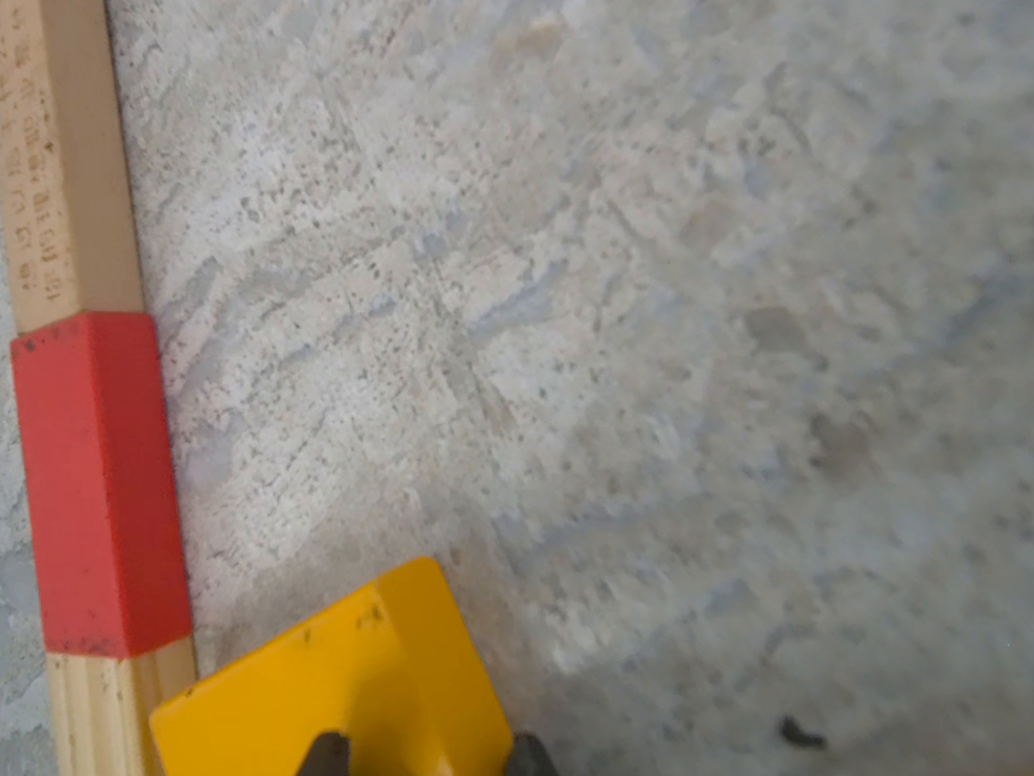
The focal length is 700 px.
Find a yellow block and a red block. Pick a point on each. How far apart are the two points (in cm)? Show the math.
Yellow block: at (377, 671), depth ~ 9.2 cm
Red block: at (85, 366), depth ~ 13.0 cm
Offset across the image ~ 6.8 cm
Depth offset = 13.0 - 9.2 = 3.8 cm
Total distance = sqrt(offset across the image**2 + depth offset**2) = sqrt(6.8**2 + 3.8**2) = 7.8 cm
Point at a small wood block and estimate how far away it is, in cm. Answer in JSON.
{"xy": [43, 26], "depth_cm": 13.4}
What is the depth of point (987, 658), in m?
0.071
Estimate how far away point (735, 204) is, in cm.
8.3
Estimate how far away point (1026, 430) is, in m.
0.069
